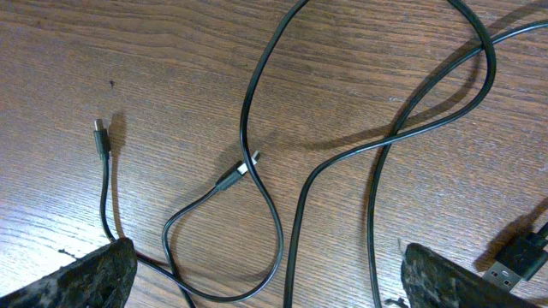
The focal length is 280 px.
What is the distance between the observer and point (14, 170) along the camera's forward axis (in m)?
0.21

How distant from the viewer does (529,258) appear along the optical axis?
0.14m

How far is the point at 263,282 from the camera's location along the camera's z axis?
17.6 centimetres

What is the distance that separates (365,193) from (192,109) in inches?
4.66

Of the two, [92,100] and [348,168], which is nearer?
[348,168]

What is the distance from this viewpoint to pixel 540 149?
139 mm

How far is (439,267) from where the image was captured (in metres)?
0.07

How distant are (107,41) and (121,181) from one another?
0.318 ft

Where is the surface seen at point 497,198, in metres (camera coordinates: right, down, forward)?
(0.119, 0.024, 0.145)

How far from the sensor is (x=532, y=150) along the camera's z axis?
5.52 inches

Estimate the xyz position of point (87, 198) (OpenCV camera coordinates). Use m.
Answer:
(-0.135, 0.034, 0.203)

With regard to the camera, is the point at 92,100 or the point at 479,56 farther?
the point at 92,100

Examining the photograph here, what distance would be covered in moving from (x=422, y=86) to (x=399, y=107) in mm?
16

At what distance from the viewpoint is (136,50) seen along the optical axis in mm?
183

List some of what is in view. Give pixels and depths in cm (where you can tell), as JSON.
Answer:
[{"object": "USB plug", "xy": [515, 256], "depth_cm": 14.0}, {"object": "small plug", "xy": [233, 176], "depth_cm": 17.2}, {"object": "cables", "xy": [280, 233]}, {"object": "desk", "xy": [172, 51], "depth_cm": 17.8}]

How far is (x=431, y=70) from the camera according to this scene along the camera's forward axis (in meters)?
0.15

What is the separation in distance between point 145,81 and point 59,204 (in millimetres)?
118
